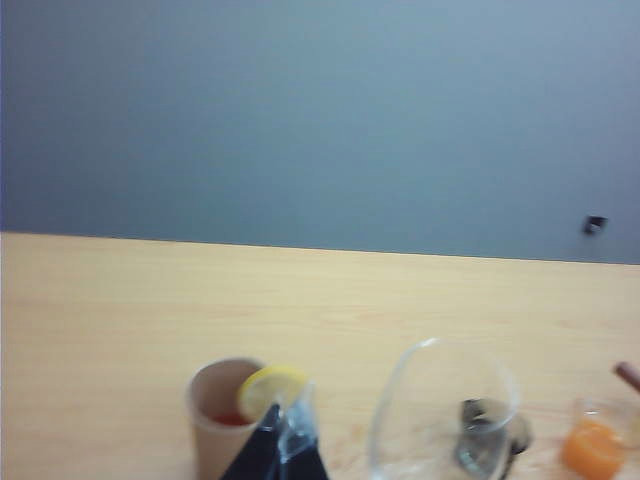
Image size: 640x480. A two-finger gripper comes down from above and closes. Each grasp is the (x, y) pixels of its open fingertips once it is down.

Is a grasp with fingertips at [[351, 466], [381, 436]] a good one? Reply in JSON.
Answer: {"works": true}

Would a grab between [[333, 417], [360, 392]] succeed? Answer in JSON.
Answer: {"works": false, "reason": "misses"}

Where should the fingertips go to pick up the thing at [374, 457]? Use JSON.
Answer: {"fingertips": [[351, 447], [395, 462]]}

